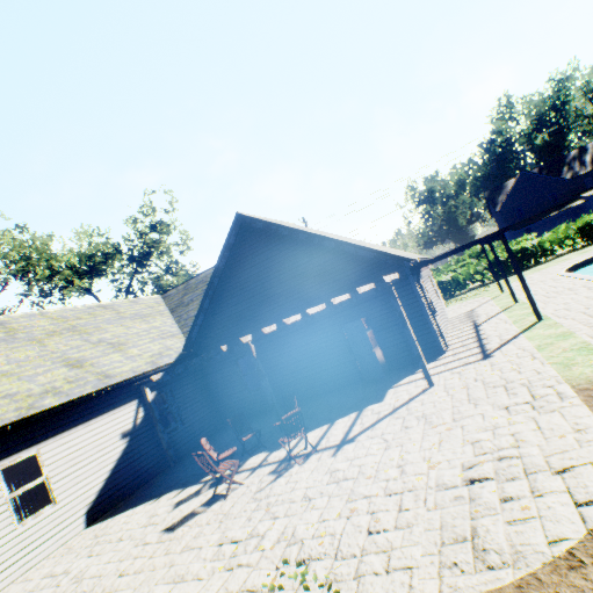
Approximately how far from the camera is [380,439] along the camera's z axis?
25.8 feet

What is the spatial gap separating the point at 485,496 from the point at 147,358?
1331 cm

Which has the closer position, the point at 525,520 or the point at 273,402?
the point at 525,520

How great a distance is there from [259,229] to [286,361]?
213 inches

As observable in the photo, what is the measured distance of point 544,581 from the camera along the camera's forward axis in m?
3.21

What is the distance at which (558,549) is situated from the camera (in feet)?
11.3

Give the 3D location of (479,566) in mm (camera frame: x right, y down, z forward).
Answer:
(1850, 2720, 3664)

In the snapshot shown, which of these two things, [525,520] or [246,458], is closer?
[525,520]

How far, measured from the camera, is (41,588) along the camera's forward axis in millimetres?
7942

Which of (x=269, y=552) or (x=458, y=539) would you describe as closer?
(x=458, y=539)

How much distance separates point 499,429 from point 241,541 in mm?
4667

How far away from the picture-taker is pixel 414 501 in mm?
5190

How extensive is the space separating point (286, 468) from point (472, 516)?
16.3ft

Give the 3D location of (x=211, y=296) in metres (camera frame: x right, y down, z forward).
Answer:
(-3.47, 0.00, 15.62)

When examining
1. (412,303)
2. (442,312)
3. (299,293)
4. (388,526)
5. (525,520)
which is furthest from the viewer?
(442,312)

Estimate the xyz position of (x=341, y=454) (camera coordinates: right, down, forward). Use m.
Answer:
(0.99, 3.39, 7.97)

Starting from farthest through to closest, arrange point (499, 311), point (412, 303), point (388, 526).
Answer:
point (499, 311) → point (412, 303) → point (388, 526)

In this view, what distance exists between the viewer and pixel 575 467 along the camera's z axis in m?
4.42

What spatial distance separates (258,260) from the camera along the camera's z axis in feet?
49.4

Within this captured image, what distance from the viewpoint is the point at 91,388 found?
1219cm

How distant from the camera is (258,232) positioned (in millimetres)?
14942

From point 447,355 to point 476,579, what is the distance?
9.26 m

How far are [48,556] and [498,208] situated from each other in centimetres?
6657
